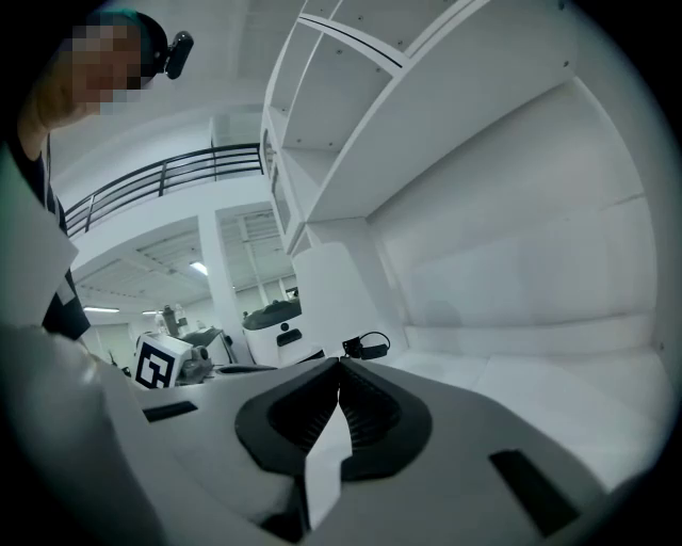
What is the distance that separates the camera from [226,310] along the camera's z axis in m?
1.42

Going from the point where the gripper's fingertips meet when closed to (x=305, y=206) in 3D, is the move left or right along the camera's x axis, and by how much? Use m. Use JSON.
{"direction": "left", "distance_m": 0.105}

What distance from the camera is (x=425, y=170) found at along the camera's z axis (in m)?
0.36

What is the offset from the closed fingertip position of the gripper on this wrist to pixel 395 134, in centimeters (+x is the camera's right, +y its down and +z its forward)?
(9.6, -28.4, 10.5)

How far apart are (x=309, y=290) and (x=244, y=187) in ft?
7.30

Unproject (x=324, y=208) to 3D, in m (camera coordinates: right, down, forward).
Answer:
(-0.047, -0.174, 0.408)

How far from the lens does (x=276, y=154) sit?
0.48 metres

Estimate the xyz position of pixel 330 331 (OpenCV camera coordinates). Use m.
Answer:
(-0.020, 0.099, 0.272)

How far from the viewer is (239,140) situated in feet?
7.12

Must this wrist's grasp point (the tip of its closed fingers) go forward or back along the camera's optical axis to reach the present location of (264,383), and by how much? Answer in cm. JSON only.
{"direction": "back", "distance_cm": 3.7}

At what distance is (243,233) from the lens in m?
2.44

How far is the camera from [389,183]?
377 millimetres

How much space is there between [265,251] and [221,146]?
7.438 feet

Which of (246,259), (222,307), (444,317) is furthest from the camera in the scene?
(246,259)

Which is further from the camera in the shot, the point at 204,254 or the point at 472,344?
the point at 204,254

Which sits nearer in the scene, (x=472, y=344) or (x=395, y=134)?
(x=395, y=134)

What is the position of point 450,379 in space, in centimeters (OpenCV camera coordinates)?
(25.8, 25.1, 30.2)

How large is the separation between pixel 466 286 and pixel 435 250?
127 mm

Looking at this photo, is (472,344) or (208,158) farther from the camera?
(208,158)

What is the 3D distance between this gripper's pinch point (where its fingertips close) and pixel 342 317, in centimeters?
17.1

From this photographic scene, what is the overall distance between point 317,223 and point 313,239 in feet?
0.18

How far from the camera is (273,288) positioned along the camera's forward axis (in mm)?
4628

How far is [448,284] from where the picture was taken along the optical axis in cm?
39.8

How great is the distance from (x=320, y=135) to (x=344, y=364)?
0.68 meters

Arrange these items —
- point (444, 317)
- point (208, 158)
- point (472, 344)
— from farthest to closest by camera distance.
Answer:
point (208, 158) → point (444, 317) → point (472, 344)

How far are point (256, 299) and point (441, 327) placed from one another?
193.16 inches

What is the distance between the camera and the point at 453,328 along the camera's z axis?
0.39 metres
